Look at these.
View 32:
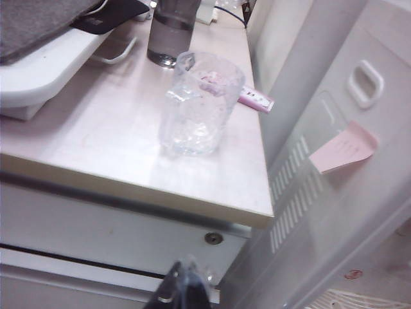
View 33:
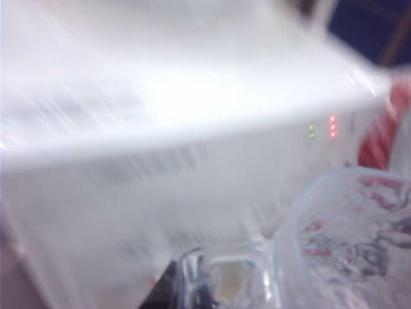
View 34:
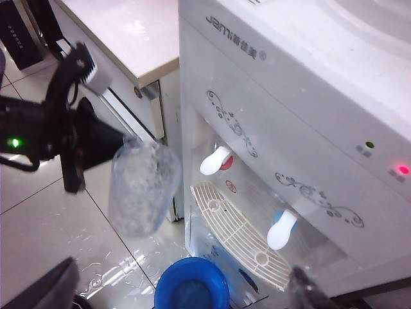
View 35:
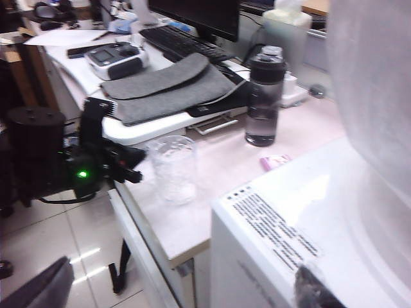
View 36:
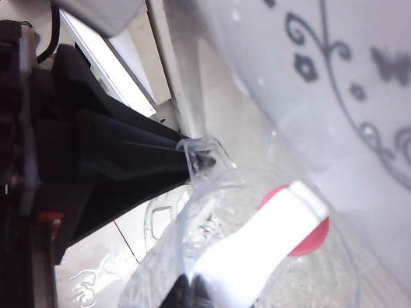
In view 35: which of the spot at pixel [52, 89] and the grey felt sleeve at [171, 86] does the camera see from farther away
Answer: The spot at pixel [52, 89].
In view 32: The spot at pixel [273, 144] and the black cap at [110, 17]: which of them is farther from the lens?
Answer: The spot at pixel [273, 144].
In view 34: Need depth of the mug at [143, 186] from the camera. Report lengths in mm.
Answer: 311 millimetres.
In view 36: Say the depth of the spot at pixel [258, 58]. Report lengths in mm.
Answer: 82 millimetres.
